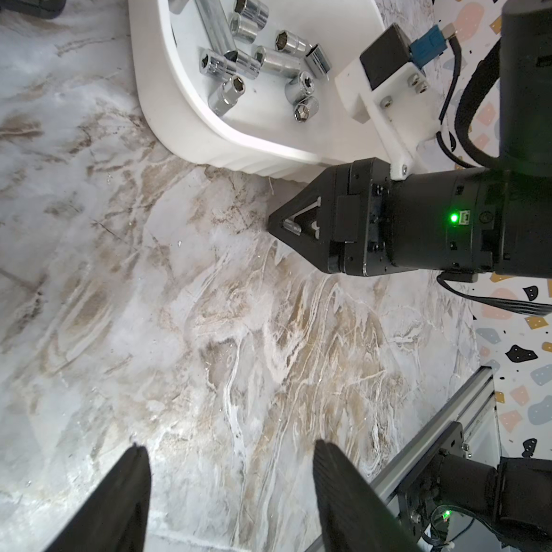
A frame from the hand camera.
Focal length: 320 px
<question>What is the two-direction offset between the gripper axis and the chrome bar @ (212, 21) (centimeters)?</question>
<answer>1.6 left, then 14.3 up</answer>
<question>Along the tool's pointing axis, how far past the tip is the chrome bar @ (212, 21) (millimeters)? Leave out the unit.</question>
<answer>235</answer>
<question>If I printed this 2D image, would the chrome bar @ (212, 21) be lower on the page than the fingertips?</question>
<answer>no</answer>
